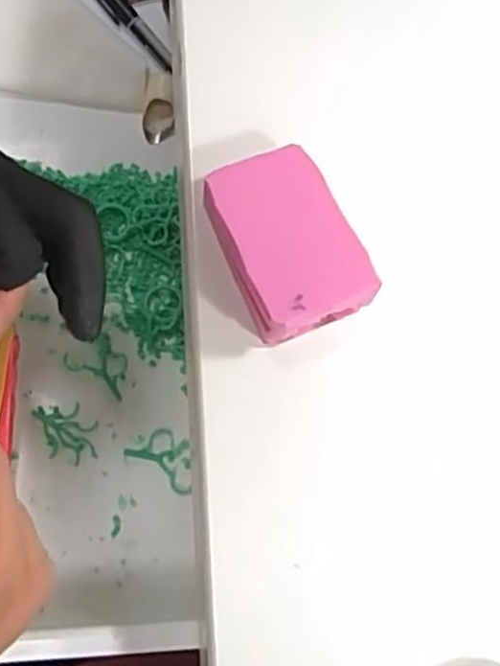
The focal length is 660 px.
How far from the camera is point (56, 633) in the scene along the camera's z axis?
0.29 metres

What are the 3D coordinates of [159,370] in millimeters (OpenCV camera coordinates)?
(-55, 19, 381)

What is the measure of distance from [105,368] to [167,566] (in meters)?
0.11

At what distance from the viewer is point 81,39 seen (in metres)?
0.39

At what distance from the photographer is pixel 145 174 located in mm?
397

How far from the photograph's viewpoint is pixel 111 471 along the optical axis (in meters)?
0.36

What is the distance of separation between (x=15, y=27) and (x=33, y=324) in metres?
0.19

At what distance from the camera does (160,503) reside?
14.13 inches

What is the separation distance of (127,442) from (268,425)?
4.79 inches

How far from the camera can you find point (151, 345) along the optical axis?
0.38 m

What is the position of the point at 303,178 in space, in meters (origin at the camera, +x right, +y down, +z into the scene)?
(0.019, -0.063, 0.265)

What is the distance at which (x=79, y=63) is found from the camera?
1.273 ft

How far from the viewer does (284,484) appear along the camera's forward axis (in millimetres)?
272

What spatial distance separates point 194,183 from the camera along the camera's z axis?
27.8cm

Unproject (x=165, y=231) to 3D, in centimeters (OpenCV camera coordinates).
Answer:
(-5.3, -6.3, 38.8)

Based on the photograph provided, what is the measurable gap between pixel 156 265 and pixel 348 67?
197 mm
